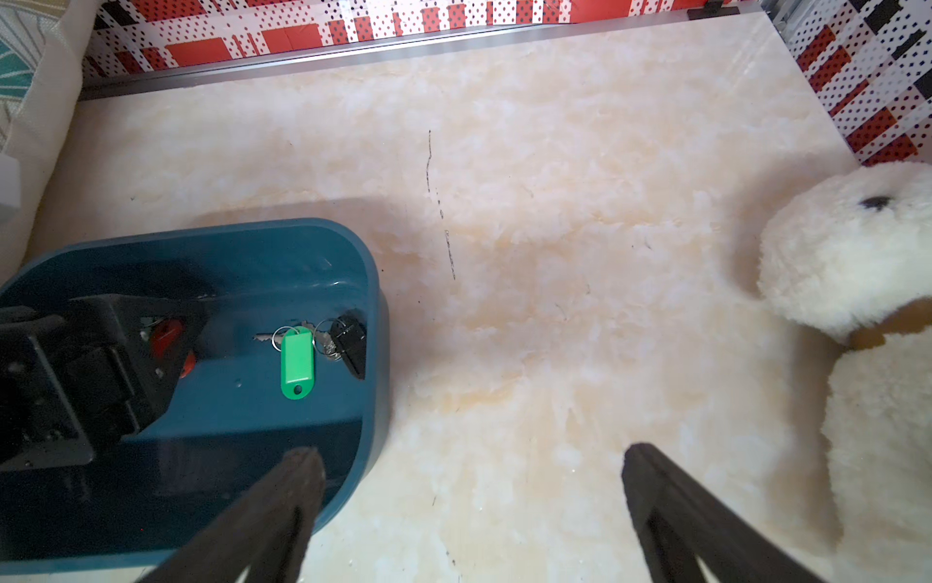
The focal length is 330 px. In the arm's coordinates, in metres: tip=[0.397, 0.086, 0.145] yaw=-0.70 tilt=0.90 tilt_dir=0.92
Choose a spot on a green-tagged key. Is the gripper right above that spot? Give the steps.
Green-tagged key: pixel (297, 360)
Going straight down, the gripper lands at: (483, 459)
Offset right in the picture ~ -0.134 m
Offset up in the picture ~ 0.060 m
Picture right, in the arm's axes = (cos(yaw), sin(yaw)) = (cos(-0.70), sin(-0.70)) = (0.765, -0.644)
Picture up, in the arm's axes = (-sin(yaw), cos(yaw)) = (0.644, 0.765)
Move = offset right * picture right + offset up * picture up = -0.134 * (0.765, -0.644) + 0.060 * (0.644, 0.765) = (-0.064, 0.132) m
Target = tip + move = (0.397, 0.086) + (-0.064, 0.132) = (0.333, 0.218) m
Distance to move = sqrt((-0.064)**2 + 0.132**2) = 0.147 m
Lined up (within 0.02 m)? 0.147 >= 0.02, so no
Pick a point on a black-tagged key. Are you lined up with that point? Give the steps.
Black-tagged key: pixel (350, 335)
Going straight down, the gripper lands at: (483, 459)
Offset right in the picture ~ -0.098 m
Offset up in the picture ~ 0.076 m
Picture right, in the arm's axes = (cos(yaw), sin(yaw)) = (cos(-0.70), sin(-0.70)) = (0.765, -0.644)
Picture up, in the arm's axes = (-sin(yaw), cos(yaw)) = (0.644, 0.765)
Move = offset right * picture right + offset up * picture up = -0.098 * (0.765, -0.644) + 0.076 * (0.644, 0.765) = (-0.026, 0.121) m
Target = tip + move = (0.397, 0.086) + (-0.026, 0.121) = (0.371, 0.207) m
Distance to move = sqrt((-0.026)**2 + 0.121**2) = 0.124 m
Lined up (within 0.02 m)? 0.124 >= 0.02, so no
